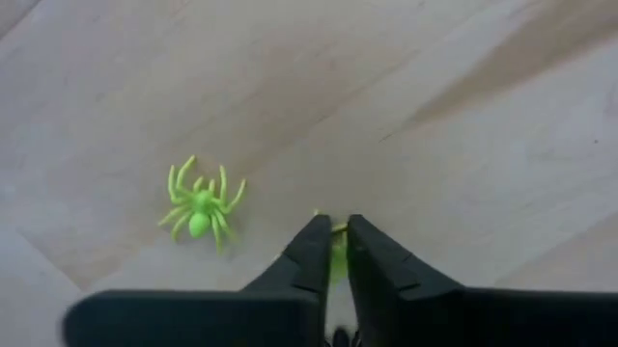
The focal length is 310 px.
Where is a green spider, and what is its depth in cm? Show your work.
Pixel: (203, 208)
Opposite edges: (170, 196), (231, 209)
Size in pixels = √((231 − 170)² + (209 − 196)²) = 62 px
Actual size ≈ 2.0 cm
Depth = focal length × actual size ÷ size in pixels = 310 × 2.0 ÷ 62 = 10.0 cm
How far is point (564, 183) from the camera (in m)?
0.106
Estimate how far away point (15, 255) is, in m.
0.109
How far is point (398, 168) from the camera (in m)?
0.103
